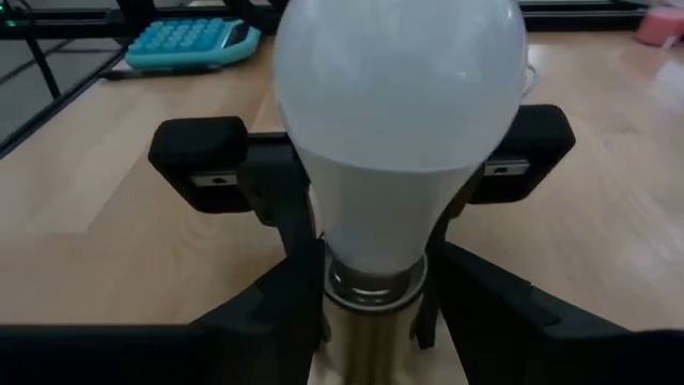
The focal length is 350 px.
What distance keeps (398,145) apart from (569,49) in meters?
0.491

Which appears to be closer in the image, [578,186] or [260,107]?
[578,186]

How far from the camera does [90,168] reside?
11.04 inches

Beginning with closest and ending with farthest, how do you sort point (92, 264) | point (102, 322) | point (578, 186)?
point (102, 322)
point (92, 264)
point (578, 186)

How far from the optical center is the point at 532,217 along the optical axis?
0.760ft

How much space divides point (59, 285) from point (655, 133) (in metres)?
0.458

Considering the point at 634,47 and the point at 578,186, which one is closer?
the point at 578,186

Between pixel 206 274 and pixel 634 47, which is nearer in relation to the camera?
pixel 206 274

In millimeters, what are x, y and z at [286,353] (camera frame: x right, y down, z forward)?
(-11, 31, 67)

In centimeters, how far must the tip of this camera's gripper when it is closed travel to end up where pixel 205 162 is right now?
8.9

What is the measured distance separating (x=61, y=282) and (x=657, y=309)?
0.331m

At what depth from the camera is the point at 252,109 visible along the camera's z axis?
341mm

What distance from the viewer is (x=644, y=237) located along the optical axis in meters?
0.217

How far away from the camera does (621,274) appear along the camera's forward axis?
0.198m

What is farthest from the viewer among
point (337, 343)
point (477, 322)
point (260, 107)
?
point (260, 107)

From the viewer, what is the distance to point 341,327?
11.5 cm

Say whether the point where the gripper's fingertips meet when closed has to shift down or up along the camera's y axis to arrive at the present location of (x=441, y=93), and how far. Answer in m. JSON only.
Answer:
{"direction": "up", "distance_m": 0.035}

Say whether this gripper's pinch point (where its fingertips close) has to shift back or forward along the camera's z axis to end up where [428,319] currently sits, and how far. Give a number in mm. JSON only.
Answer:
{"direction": "forward", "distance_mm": 40}

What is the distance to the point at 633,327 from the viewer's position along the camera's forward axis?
0.175 m

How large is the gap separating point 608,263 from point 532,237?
0.042m

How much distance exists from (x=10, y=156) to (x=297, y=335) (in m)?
0.358

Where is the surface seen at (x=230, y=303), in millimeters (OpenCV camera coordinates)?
(-22, 21, 67)

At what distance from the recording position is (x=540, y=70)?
39.2 cm

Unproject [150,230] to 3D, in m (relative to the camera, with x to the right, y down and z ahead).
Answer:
(-0.129, 0.024, 0.229)

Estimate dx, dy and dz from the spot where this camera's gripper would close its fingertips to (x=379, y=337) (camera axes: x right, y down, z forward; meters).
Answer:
(0.001, 0.029, 0.005)

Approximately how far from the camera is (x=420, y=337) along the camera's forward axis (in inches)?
6.25

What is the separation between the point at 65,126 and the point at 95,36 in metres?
0.247
